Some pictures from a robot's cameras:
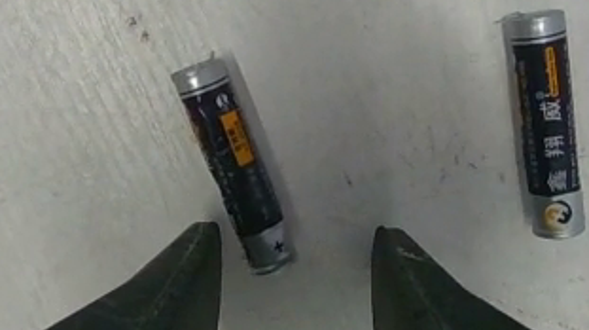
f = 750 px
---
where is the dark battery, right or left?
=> left
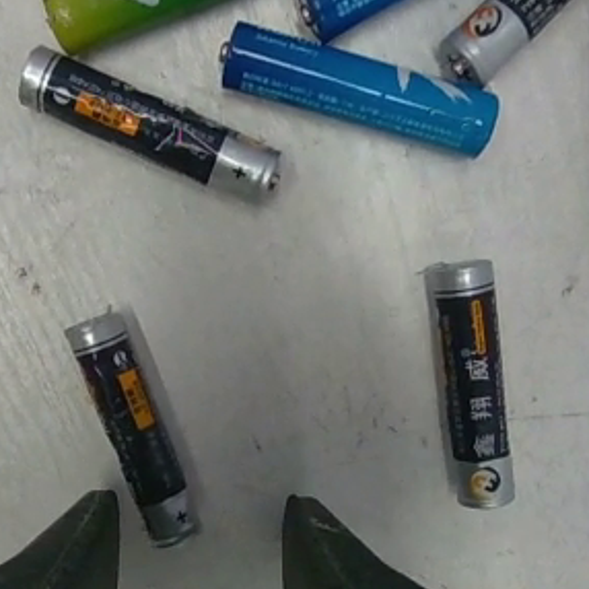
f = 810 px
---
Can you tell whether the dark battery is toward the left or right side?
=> left
